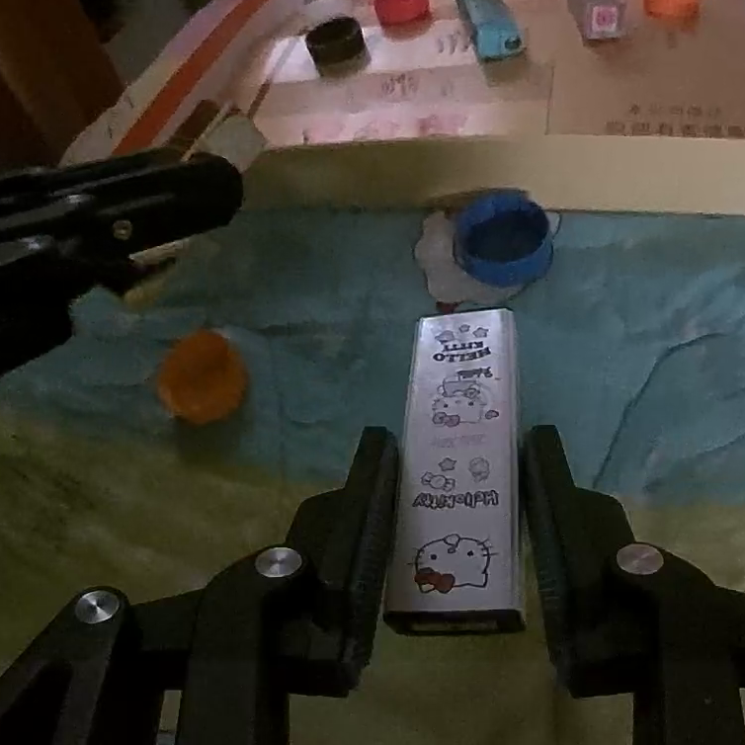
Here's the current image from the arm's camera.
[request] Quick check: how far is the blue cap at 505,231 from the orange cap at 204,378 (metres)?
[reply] 0.11
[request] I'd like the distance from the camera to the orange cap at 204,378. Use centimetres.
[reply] 18
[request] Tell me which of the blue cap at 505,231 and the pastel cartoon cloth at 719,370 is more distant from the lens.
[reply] blue cap
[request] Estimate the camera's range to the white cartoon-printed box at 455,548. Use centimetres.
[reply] 10
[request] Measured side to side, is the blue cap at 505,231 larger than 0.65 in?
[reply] Yes.
